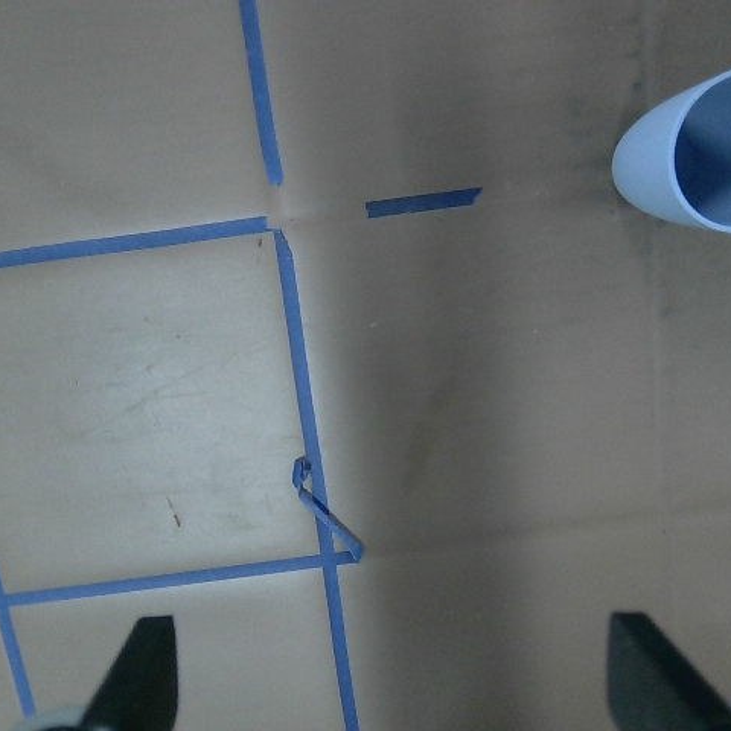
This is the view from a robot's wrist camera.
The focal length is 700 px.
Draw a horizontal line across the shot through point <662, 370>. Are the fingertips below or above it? below
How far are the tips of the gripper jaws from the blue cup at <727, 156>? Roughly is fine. 37 cm
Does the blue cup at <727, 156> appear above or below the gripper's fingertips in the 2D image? above
